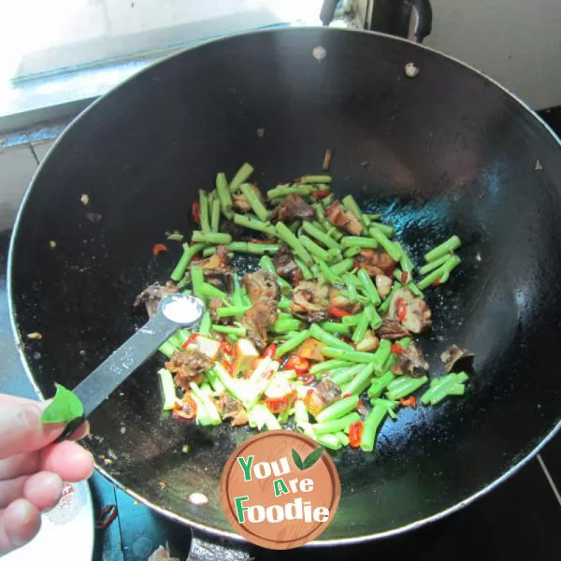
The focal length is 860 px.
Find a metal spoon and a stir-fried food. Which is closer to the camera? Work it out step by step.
Metal spoon: at (134, 353), depth: about 45.2 cm
Stir-fried food: at (303, 315), depth: about 56.2 cm
Comparison: 45.2 < 56.2
Closer: metal spoon
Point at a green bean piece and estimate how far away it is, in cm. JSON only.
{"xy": [348, 354], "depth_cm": 54.2}
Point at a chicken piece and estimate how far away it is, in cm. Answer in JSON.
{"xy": [188, 366], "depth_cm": 52.4}
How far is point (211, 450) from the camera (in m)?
0.51
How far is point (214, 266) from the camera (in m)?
0.58
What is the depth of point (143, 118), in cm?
55.3
